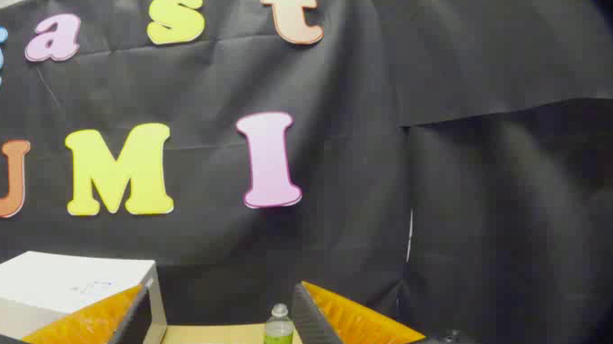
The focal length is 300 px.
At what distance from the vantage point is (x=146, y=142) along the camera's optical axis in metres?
0.758

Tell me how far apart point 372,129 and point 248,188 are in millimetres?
428

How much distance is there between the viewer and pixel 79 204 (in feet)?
2.216

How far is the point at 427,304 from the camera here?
0.772m

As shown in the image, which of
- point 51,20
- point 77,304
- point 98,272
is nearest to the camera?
point 77,304

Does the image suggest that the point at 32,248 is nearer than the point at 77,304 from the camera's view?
No

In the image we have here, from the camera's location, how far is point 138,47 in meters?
0.739

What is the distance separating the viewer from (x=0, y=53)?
531mm

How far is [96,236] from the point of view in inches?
27.25

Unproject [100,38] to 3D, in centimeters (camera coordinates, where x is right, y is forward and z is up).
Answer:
(-64.1, 68.6, 53.1)

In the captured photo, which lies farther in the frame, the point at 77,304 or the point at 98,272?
the point at 98,272

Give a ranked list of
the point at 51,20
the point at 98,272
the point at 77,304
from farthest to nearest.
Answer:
1. the point at 51,20
2. the point at 98,272
3. the point at 77,304

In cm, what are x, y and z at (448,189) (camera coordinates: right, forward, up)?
(40.6, 73.9, -5.0)

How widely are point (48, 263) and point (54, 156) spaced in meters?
0.404

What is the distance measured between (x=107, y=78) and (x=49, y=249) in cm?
68.8

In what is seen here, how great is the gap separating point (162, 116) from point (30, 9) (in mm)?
856

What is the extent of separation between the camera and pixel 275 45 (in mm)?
836

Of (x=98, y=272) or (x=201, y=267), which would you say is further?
(x=201, y=267)

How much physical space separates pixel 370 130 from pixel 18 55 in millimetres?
1290

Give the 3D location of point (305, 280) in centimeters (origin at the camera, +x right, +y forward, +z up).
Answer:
(1.6, 85.3, -38.2)

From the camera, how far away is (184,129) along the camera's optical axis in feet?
2.587

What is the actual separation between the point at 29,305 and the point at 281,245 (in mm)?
690

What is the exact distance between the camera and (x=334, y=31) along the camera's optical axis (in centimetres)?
84.8
